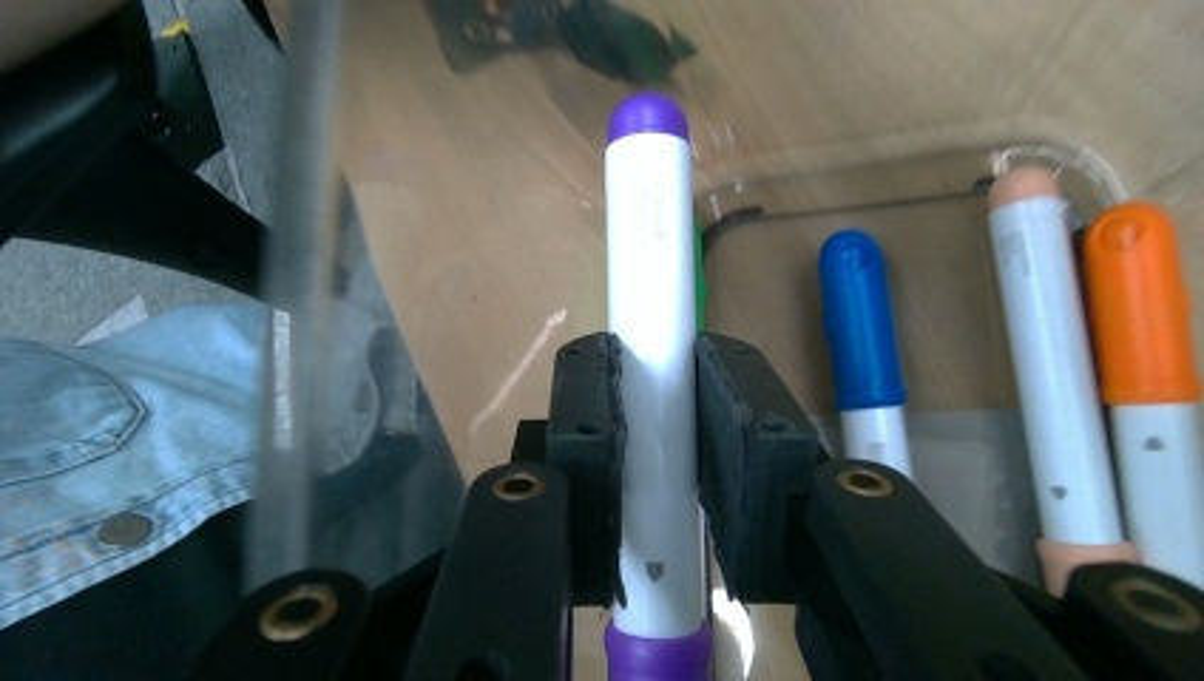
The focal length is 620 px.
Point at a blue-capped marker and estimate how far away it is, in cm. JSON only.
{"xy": [858, 324], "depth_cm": 15.7}
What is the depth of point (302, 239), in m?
0.253
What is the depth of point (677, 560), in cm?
9.5
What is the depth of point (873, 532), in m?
0.062
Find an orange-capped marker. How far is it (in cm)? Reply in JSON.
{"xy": [1140, 305], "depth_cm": 13.9}
